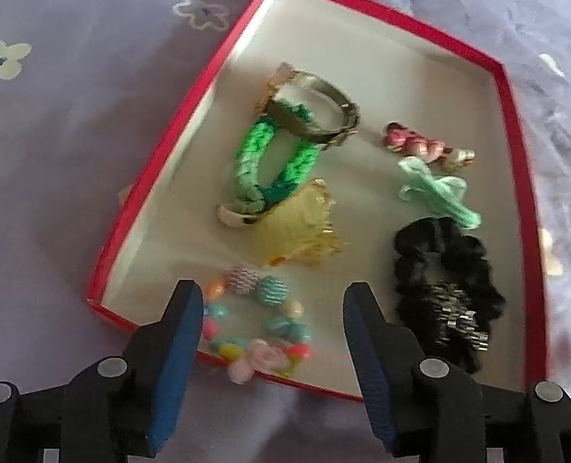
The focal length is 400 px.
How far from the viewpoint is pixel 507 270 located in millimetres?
213

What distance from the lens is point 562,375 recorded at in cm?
18.5

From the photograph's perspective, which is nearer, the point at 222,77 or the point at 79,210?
the point at 79,210

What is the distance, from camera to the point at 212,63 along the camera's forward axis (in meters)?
0.204

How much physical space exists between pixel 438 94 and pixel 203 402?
0.266 metres

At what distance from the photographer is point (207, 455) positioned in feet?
0.444

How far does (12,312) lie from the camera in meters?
0.136

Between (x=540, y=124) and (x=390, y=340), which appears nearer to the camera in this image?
(x=390, y=340)

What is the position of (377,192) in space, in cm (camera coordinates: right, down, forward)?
(5.2, -2.1, 22.1)

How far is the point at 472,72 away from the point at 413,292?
0.752ft

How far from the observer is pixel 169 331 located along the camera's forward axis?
9.1 cm

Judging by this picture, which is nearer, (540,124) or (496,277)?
(496,277)

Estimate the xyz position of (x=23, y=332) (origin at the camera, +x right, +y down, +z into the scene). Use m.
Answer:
(-0.105, 0.044, 0.134)

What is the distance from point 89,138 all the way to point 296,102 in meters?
0.125

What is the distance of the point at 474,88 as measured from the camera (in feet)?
0.980

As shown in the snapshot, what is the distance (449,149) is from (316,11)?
0.159 meters

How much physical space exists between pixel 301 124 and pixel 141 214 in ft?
0.327

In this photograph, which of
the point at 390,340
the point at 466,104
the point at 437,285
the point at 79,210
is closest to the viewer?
the point at 390,340

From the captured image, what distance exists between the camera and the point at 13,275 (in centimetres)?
14.3

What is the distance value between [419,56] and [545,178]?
14.6 centimetres

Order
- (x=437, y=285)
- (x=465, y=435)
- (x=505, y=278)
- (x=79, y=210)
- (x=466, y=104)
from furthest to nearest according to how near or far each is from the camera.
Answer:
(x=466, y=104) > (x=505, y=278) > (x=437, y=285) > (x=79, y=210) > (x=465, y=435)

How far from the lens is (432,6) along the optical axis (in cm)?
33.0

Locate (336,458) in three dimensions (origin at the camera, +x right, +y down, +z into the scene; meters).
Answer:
(0.021, 0.095, 0.148)
